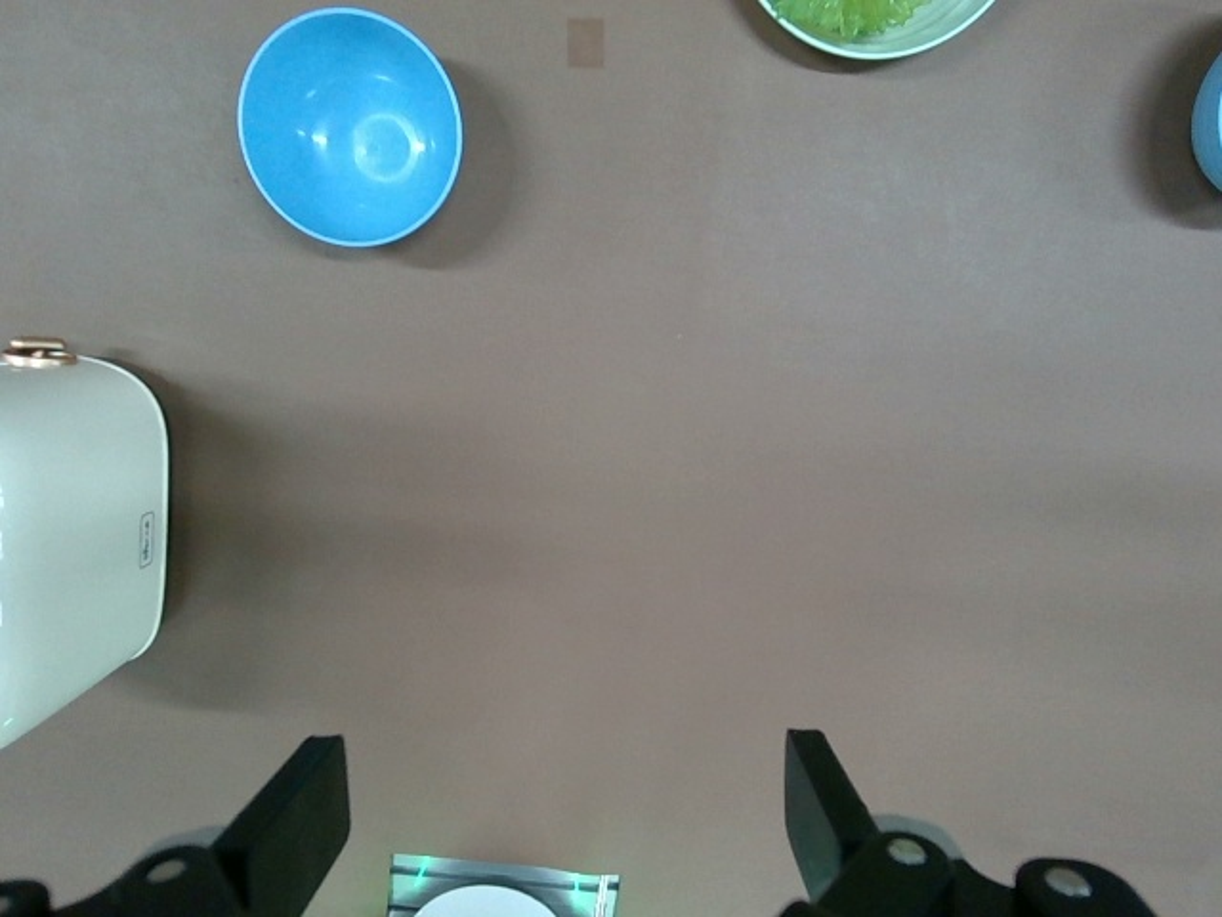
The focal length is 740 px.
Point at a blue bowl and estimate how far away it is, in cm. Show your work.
Position in the image: (350, 119)
Endpoints: (239, 127), (461, 127)
Span in pixels = 461 - 239 = 222 px
Actual span: about 13.4 cm
Distance = focal length * actual span / span in pixels = 740 * 13.4 / 222 = 44.7 cm
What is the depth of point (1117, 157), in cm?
50.3
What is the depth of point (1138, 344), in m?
0.533
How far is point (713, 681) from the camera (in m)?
0.594
